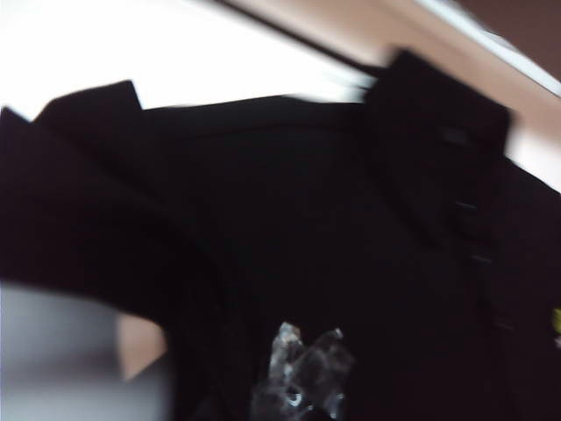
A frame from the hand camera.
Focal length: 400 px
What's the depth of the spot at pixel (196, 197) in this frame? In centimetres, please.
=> 17.0
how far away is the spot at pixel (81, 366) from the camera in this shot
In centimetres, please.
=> 12.2
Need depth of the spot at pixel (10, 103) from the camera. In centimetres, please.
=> 13.8
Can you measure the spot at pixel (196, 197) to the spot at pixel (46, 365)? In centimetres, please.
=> 8.0
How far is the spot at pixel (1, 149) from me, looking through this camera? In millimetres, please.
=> 127
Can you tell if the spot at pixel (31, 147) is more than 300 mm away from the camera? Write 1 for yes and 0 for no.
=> 0
